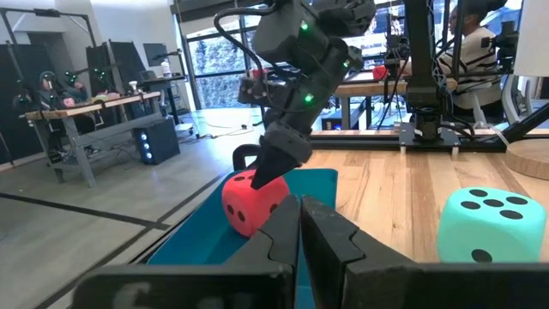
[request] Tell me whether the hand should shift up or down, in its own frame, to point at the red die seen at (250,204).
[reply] down
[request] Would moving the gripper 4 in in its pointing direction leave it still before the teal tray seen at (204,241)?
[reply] yes
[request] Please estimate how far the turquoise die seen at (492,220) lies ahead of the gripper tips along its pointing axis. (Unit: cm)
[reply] 13.0 cm
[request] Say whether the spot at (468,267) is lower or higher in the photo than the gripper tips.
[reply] lower
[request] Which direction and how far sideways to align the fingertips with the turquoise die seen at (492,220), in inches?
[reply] 7.7 in to the right
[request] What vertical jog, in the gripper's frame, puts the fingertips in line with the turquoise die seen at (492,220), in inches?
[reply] 3.6 in down
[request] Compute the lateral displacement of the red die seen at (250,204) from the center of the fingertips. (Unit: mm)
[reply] 45 mm to the left
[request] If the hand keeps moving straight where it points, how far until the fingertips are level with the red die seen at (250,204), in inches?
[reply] 9.3 in
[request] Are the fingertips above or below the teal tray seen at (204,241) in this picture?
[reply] above
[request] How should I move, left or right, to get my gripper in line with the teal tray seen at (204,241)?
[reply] left
